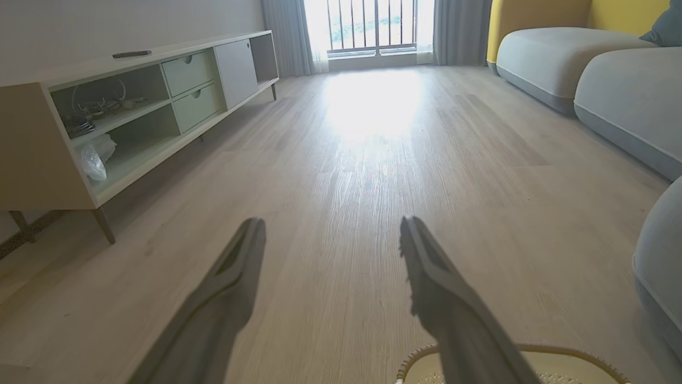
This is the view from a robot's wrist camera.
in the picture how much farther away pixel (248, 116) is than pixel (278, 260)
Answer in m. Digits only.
1.31
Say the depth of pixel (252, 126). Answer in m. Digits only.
2.05
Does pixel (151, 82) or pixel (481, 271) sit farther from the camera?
pixel (151, 82)
